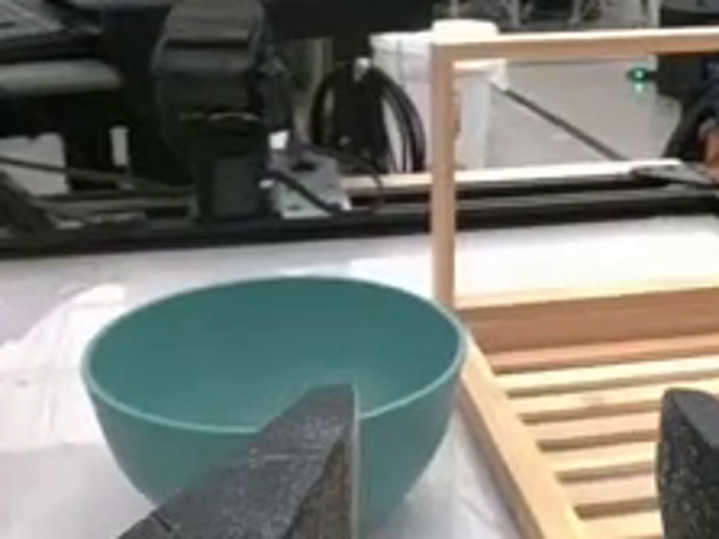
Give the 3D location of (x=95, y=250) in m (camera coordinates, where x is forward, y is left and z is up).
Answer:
(0.742, 0.184, 0.014)

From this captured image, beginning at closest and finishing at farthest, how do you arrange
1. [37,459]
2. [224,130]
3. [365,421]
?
[365,421]
[37,459]
[224,130]

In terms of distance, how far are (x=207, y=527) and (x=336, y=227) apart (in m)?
0.681

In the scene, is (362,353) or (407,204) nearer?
(362,353)

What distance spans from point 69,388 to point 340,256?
0.769 ft

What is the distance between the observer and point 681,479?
0.327 ft

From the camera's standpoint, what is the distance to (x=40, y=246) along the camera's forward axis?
0.741m

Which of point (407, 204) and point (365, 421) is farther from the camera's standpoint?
point (407, 204)

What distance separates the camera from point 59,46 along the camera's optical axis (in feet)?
3.843

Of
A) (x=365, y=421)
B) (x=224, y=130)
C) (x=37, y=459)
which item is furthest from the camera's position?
(x=224, y=130)

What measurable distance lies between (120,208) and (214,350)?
1.119 ft

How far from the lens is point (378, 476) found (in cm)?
38.0

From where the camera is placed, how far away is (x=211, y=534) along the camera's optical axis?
0.073 metres

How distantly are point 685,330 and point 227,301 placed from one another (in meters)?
0.250

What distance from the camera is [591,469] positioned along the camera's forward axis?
43.5cm

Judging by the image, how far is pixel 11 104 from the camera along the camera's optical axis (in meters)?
1.067

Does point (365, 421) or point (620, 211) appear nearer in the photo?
point (365, 421)

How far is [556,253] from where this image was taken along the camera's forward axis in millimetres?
709

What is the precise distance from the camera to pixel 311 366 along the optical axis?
0.482m

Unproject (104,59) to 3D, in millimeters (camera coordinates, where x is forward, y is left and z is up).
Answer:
(1165, 279, 231)

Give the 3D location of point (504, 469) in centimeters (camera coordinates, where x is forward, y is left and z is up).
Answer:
(42.1, -5.9, -8.1)

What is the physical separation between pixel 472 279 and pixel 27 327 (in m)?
0.271

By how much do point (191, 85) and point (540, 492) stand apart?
438 mm
